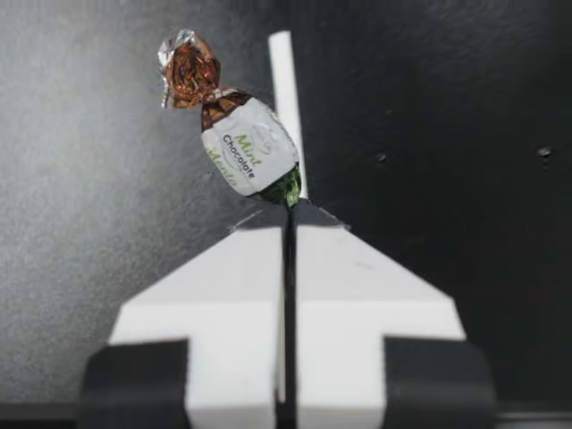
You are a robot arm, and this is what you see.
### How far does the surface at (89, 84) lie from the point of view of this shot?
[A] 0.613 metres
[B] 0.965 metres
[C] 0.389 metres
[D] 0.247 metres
[D] 0.247 metres

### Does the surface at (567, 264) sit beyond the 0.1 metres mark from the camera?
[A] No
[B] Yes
[B] Yes

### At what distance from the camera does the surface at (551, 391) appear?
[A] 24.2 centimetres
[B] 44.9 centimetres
[A] 24.2 centimetres

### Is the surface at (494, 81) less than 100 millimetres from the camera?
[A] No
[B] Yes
[A] No

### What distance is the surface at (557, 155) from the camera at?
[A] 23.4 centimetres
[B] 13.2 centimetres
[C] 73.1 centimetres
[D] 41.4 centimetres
[A] 23.4 centimetres

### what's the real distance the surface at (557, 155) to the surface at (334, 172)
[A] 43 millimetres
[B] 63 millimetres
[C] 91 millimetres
[C] 91 millimetres

